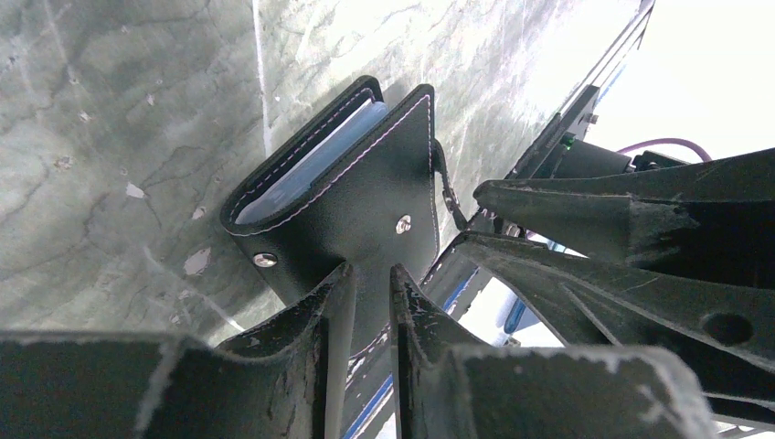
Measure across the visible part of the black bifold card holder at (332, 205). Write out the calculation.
Actual size ~ 8.1 cm
Edge pixels: (274, 290), (438, 143)
Size in pixels = sqrt((438 - 274)**2 + (290 - 143)**2) = 220 px
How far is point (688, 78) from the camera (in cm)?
51.5
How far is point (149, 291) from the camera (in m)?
0.10
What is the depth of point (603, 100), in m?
0.48
